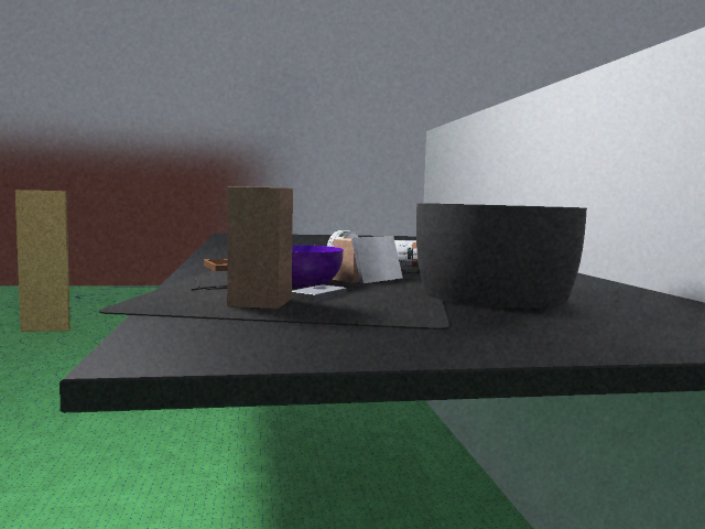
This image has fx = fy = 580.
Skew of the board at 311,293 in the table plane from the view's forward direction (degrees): 32
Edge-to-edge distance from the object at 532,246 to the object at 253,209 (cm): 19.7
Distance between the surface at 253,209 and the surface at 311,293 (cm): 15.3
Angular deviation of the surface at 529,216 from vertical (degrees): 0
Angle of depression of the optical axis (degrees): 6
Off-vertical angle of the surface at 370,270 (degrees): 18
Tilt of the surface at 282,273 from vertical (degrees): 0
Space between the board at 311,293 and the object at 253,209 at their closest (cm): 0.8
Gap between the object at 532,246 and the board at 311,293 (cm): 12.0
